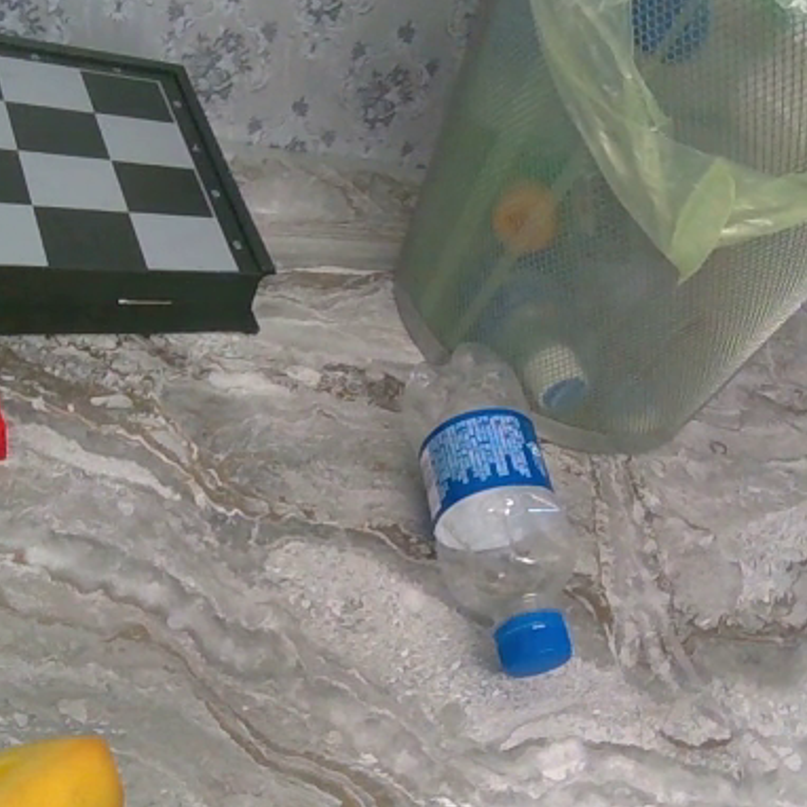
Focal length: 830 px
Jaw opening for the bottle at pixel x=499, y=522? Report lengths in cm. 5.5 cm, roughly.
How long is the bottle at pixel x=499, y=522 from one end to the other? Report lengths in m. Roughly 0.147 m.
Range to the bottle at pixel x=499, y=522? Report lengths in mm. 347 mm, roughly.
